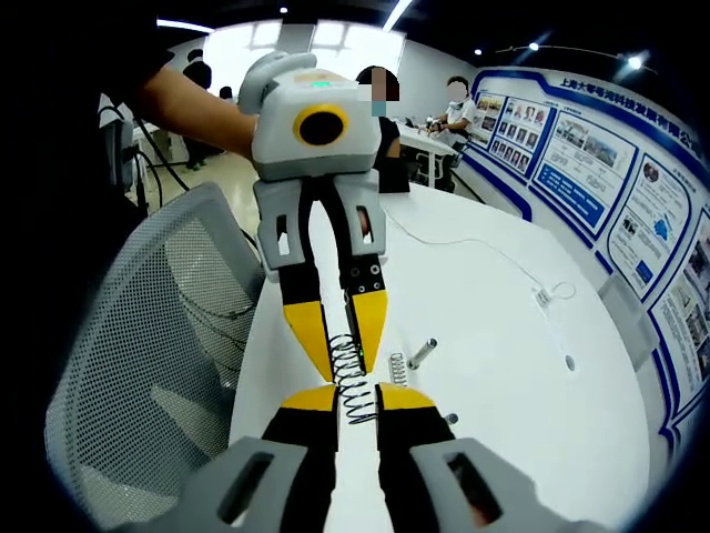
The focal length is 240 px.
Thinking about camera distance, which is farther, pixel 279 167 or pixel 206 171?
pixel 206 171

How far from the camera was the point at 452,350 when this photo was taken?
31.0 centimetres

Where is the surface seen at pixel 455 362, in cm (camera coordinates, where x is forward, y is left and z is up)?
(29.4, -13.5, -12.2)

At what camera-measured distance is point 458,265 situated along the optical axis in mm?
466

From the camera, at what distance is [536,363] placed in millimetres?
311

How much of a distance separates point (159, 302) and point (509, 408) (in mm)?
464

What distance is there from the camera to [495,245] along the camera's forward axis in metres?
0.584

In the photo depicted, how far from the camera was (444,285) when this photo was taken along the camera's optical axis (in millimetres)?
409

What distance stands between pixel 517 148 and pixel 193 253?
11.660ft

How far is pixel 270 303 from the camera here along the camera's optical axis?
0.306m

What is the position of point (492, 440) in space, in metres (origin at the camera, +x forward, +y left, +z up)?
(0.211, -0.172, -0.212)

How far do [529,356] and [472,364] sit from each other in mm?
145

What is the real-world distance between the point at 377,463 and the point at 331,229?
1.337ft

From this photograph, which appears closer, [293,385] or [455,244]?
[293,385]

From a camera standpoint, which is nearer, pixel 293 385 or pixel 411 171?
pixel 293 385

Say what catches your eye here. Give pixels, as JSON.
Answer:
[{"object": "grey mesh chair", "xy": [145, 368]}]

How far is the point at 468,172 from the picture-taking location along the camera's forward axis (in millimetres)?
3616

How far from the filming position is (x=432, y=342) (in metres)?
0.246
